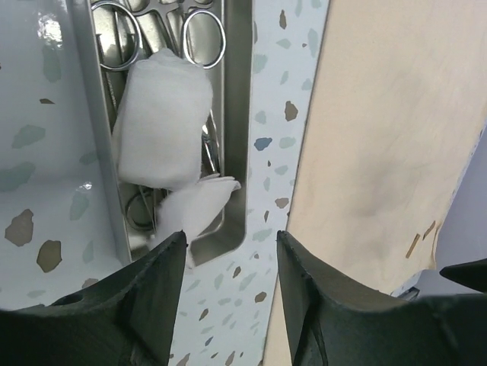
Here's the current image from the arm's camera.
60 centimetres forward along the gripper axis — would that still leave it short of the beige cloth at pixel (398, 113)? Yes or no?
no
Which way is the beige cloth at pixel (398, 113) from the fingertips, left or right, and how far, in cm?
20.5 centimetres to the right
